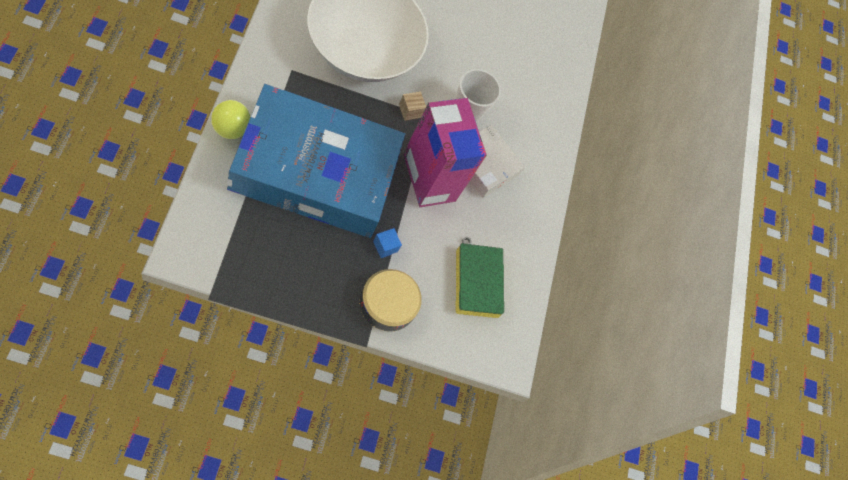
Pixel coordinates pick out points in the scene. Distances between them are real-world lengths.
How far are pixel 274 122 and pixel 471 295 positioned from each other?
14.95 inches

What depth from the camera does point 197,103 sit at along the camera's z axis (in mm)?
2157

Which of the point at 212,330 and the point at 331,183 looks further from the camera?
the point at 212,330

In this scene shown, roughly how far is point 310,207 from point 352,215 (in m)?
0.063

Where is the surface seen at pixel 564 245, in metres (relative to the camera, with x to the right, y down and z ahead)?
(0.317, 0.012, 1.945)

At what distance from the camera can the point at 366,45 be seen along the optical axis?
4.604 ft

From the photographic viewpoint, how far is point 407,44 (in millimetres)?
1400

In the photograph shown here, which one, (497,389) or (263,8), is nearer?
(497,389)

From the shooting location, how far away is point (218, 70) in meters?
2.208

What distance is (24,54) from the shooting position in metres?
2.092

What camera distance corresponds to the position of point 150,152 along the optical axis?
81.76 inches

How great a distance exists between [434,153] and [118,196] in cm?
108.1

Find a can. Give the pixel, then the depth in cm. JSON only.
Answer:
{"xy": [390, 300], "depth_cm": 121.2}

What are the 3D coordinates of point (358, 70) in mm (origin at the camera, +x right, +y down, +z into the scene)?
(-105, -272, 1380)

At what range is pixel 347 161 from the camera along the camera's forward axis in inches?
49.12

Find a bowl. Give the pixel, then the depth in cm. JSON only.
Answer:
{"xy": [368, 36], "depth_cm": 141.1}

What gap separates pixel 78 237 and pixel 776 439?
1.781 metres

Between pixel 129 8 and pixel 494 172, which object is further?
pixel 129 8

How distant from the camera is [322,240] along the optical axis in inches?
49.55
